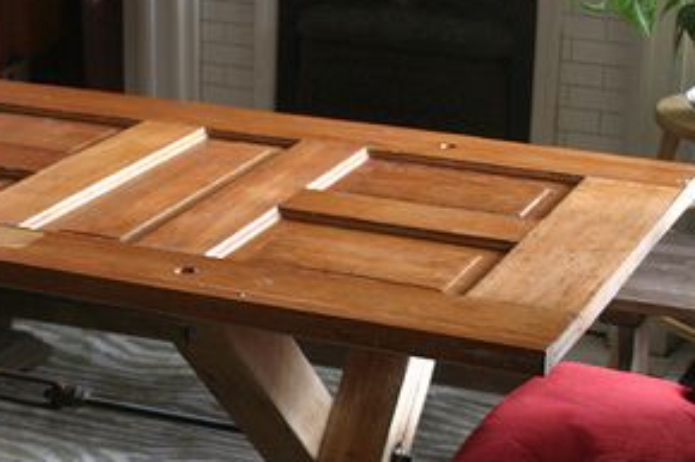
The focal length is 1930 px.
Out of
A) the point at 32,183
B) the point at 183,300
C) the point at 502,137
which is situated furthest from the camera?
the point at 502,137

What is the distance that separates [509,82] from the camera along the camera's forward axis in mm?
4474

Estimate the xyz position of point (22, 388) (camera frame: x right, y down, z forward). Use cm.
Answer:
(-64, 31, 379)

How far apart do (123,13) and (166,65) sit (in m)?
0.18

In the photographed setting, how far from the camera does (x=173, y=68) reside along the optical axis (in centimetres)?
472

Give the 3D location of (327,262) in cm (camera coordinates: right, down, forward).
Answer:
(-3, 4, 238)

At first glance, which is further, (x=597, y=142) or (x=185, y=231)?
(x=597, y=142)

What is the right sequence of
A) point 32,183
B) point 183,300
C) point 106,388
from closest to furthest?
point 183,300, point 32,183, point 106,388

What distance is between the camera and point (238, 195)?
2.64m

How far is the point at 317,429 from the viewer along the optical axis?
2.77 meters

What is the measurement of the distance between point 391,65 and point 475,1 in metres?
0.25

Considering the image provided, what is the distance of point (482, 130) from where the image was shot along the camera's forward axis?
453 centimetres

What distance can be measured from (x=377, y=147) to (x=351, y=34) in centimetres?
168

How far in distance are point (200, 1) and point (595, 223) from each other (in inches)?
91.7

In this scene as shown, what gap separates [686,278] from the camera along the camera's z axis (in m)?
3.36

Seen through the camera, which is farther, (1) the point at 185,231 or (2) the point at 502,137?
(2) the point at 502,137

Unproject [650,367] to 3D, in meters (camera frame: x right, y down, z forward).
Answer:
(0.65, 0.29, 4.13)

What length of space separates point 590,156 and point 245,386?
2.06ft

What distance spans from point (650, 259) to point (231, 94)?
160 cm

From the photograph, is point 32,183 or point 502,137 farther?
point 502,137

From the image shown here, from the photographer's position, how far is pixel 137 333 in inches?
160

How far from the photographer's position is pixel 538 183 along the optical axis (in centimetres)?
276

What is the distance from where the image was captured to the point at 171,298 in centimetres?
224
